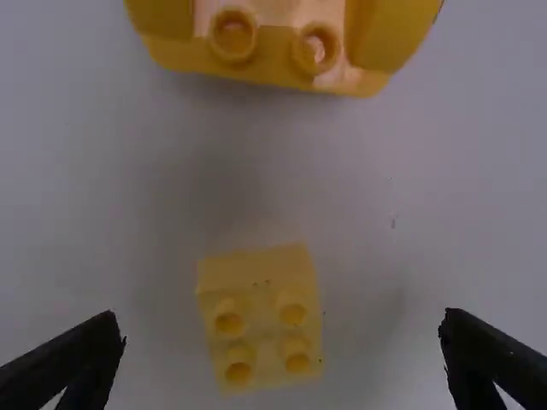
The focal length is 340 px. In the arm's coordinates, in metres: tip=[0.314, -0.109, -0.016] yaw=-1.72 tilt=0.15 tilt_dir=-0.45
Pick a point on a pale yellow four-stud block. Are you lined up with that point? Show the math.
Pale yellow four-stud block: pixel (261, 321)
Where the gripper would land: (282, 329)
Offset right in the picture ≈ -0.005 m
Offset up in the picture ≈ 0.006 m
Picture right, in the arm's axes = (cos(yaw), sin(yaw)) = (cos(-1.72), sin(-1.72)) = (-0.149, -0.989)
Picture up, in the arm's axes = (-sin(yaw), cos(yaw)) = (0.989, -0.149)
Move = offset right × picture right + offset up × picture up = -0.005 × (-0.149, -0.989) + 0.006 × (0.989, -0.149) = (0.007, 0.004) m
Target = tip + move = (0.314, -0.109) + (0.007, 0.004) = (0.321, -0.105) m
Length of the move = √(0.007² + 0.004²) = 0.008 m
Lined up (within 0.02 m)? 0.008 < 0.02, so yes
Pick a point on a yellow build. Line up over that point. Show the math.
Yellow build: pixel (291, 55)
Where the gripper would land: (282, 329)
Offset right in the picture ≈ 0.002 m
Offset up in the picture ≈ 0.071 m
Picture right, in the arm's axes = (cos(yaw), sin(yaw)) = (cos(-1.72), sin(-1.72)) = (-0.149, -0.989)
Picture up, in the arm's axes = (-sin(yaw), cos(yaw)) = (0.989, -0.149)
Move = offset right × picture right + offset up × picture up = 0.002 × (-0.149, -0.989) + 0.071 × (0.989, -0.149) = (0.070, -0.013) m
Target = tip + move = (0.314, -0.109) + (0.070, -0.013) = (0.384, -0.122) m
Length of the move = √(0.070² + (-0.013)²) = 0.071 m
Already lined up (within 0.02 m)? 0.071 ≥ 0.02, so no
